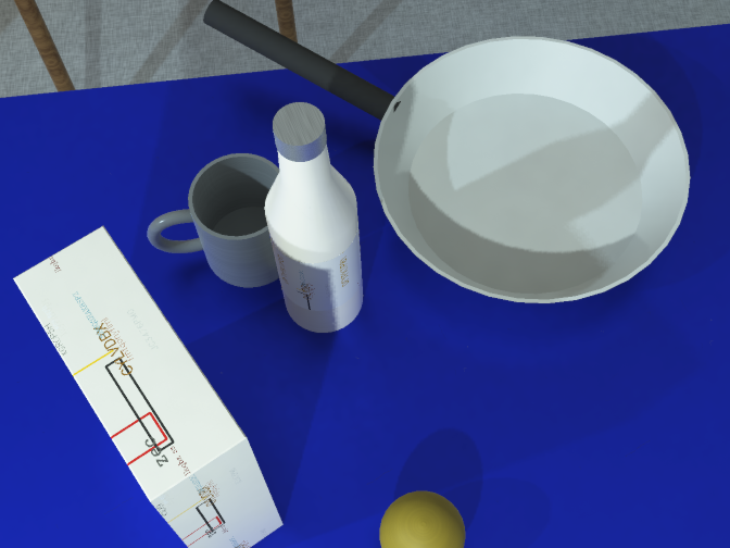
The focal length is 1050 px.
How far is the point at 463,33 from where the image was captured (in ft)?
6.526

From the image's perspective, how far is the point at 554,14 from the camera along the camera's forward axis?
200.3 cm

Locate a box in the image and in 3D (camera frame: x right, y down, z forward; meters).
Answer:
(151,395), at (-0.115, 0.065, 0.564)

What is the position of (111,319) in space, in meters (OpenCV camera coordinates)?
(-0.141, 0.025, 0.585)

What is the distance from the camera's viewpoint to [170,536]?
72.7cm

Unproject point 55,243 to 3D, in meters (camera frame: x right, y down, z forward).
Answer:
(-0.245, -0.025, 0.833)

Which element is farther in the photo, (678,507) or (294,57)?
(294,57)

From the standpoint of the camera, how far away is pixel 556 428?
2.473ft

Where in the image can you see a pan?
[513, 161]

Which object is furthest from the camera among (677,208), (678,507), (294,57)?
(294,57)

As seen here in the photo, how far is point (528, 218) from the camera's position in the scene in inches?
32.56

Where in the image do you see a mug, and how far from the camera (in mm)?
(227, 212), 834 mm

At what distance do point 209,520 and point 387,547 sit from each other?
126mm

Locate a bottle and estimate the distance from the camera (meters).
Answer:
(313,225), 0.657 meters

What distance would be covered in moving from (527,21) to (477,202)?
1.257 meters

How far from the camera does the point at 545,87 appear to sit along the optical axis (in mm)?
874

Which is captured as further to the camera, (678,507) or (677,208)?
(677,208)

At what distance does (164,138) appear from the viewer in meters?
0.875

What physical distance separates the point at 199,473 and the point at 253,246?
0.239m

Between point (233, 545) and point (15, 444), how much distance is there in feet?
0.616

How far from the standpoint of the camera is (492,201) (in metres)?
0.834
